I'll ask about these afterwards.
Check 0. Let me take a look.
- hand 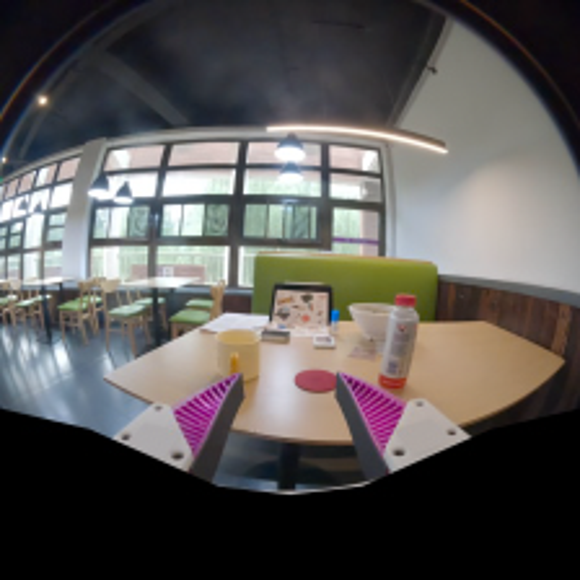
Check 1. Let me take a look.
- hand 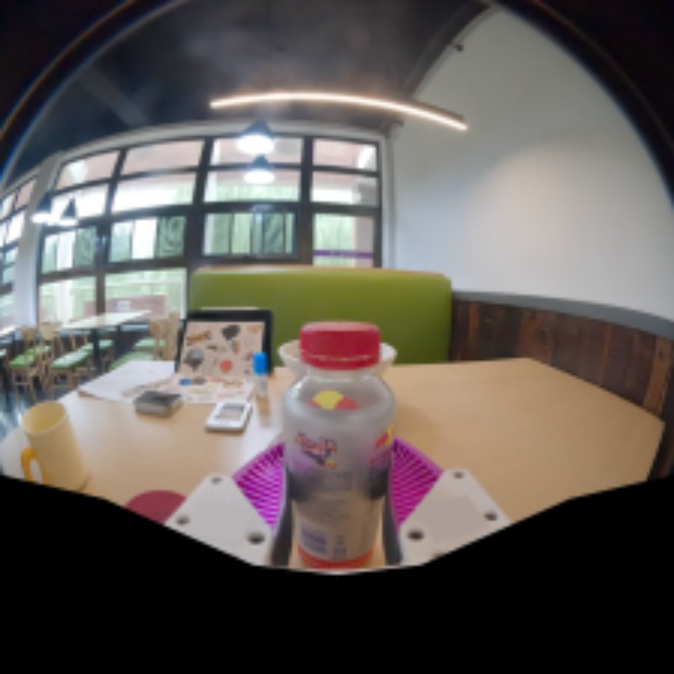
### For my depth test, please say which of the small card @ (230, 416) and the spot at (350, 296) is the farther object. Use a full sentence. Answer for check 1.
Between the small card @ (230, 416) and the spot at (350, 296), the object deeper in the scene is the spot at (350, 296).

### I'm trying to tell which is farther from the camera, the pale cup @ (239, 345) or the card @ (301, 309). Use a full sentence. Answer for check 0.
Looking at the pale cup @ (239, 345) and the card @ (301, 309), the one further back is the card.

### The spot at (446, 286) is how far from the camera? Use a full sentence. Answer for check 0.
The spot at (446, 286) appears at a camera distance of 4.1 feet.

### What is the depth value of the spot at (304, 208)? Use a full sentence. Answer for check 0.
The distance from the camera to the spot at (304, 208) is 10.4 feet.

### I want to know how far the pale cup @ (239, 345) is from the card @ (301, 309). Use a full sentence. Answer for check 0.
A string stretched from the pale cup @ (239, 345) to the card @ (301, 309) would measure 1.7 feet.

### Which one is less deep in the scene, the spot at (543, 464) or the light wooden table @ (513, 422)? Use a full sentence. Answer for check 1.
Of the spot at (543, 464) and the light wooden table @ (513, 422), the camera is closer to the spot at (543, 464).

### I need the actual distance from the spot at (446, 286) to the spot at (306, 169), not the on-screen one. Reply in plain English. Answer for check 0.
Straight-line distance, the spot at (446, 286) to the spot at (306, 169): 8.7 feet.

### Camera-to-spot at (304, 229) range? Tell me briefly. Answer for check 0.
The depth of the spot at (304, 229) is 10.5 feet.

